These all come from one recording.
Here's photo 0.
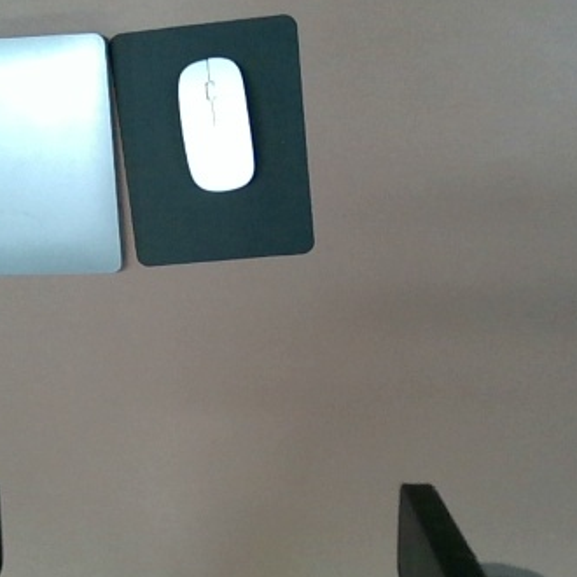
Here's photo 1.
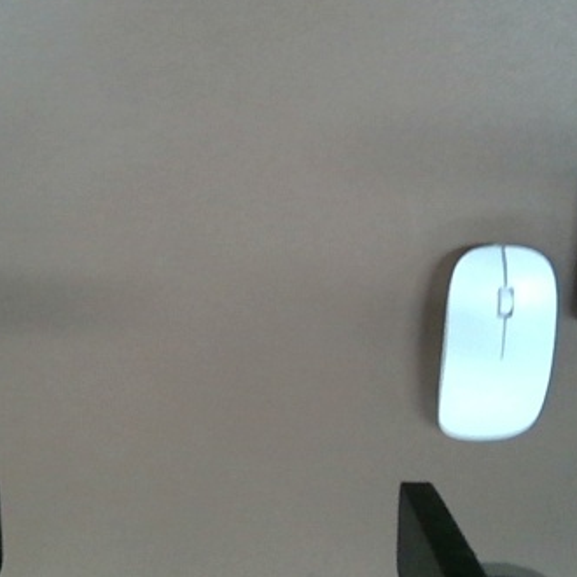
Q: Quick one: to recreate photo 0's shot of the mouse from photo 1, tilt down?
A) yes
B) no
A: A)
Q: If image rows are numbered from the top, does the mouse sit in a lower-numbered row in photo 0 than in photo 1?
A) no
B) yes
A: B)
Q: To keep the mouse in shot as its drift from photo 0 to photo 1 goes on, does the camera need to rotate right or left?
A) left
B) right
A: B)
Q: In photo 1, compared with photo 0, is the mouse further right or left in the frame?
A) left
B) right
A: B)
